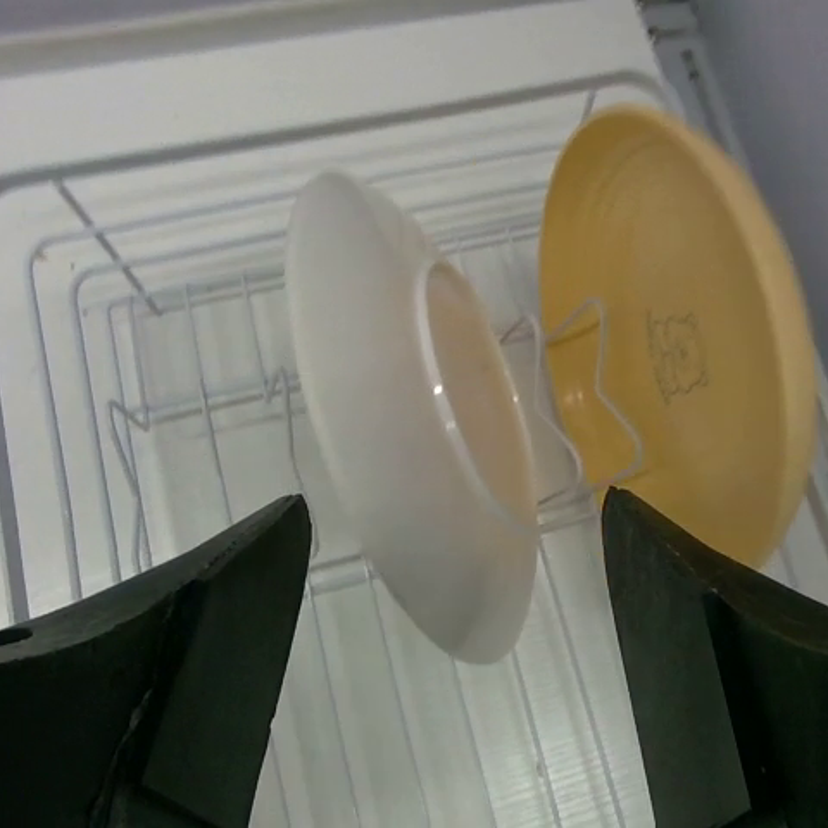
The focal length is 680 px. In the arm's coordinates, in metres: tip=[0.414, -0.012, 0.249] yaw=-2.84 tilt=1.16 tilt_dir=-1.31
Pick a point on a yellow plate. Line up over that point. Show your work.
Yellow plate: pixel (683, 328)
Going straight down, the gripper lands at: (432, 574)
Error right in the image: about 0.098 m
Error up in the image: about 0.091 m
Image right, in the arm's axes = (cos(yaw), sin(yaw)) = (cos(-2.84), sin(-2.84)) = (-0.955, -0.297)
Image up, in the arm's axes = (-sin(yaw), cos(yaw)) = (0.297, -0.955)
Move = error right * image right + error up * image up = 0.098 * (-0.955, -0.297) + 0.091 * (0.297, -0.955) = (-0.067, -0.116) m
Target = tip + move = (0.414, -0.012) + (-0.067, -0.116) = (0.347, -0.128) m
Length of the move = sqrt((-0.067)^2 + (-0.116)^2) = 0.134 m
Lined up before moving (within 0.02 m)? 0.134 >= 0.02, so no
